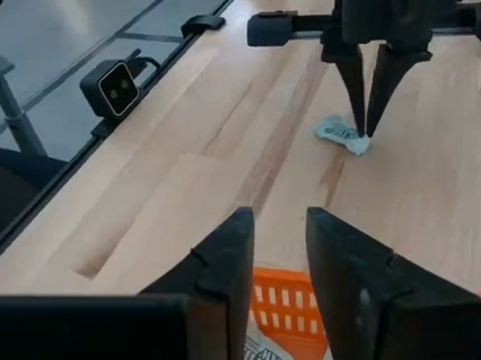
Wrist camera up/down from the tool axis toward the orange tray located at [283, 308] = Down.
the orange tray located at [283, 308] side relative to gripper (left/right) = Right.
the orange tray located at [283, 308] depth estimate = 19.2 cm.
